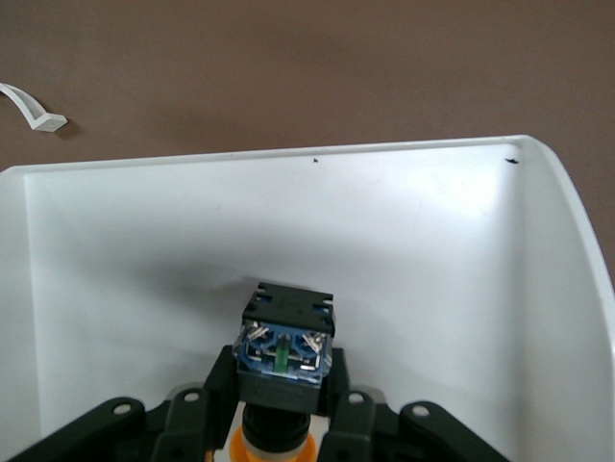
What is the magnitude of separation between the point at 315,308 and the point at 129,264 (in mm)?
119

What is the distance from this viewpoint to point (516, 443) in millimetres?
179

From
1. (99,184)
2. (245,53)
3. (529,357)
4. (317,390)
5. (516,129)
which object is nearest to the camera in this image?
(317,390)

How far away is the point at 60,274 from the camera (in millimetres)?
215

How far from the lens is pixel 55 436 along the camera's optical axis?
101mm

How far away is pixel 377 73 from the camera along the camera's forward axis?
1.226 feet

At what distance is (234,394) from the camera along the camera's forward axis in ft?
0.468

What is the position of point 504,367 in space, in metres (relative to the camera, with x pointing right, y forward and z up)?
(0.096, 0.182, -0.066)

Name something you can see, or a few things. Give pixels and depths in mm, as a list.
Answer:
- pulled-out drawer (404, 241): 189 mm
- blue relay (282, 360): 131 mm

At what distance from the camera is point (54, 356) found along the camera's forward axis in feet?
0.705

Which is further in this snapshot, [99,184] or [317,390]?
[99,184]

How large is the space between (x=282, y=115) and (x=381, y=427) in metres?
0.334

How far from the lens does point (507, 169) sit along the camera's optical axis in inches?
6.83

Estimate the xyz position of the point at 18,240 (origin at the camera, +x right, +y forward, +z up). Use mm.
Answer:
(-164, 208, -4)

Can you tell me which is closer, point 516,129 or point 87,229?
point 87,229

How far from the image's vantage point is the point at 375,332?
190mm

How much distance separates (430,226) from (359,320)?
0.059 metres

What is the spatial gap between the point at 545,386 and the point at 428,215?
94 mm
